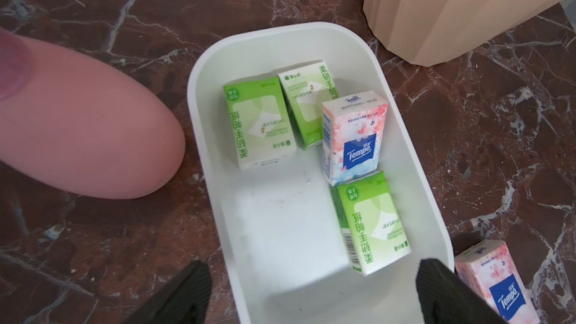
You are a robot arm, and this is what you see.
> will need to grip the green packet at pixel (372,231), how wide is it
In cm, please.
5 centimetres
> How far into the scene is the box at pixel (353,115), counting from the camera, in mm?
195 millimetres
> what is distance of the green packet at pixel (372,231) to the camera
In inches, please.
8 inches
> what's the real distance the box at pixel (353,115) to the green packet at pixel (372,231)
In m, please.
0.10 metres
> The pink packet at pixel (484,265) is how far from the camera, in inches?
9 inches
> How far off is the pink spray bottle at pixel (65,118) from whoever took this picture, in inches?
4 inches
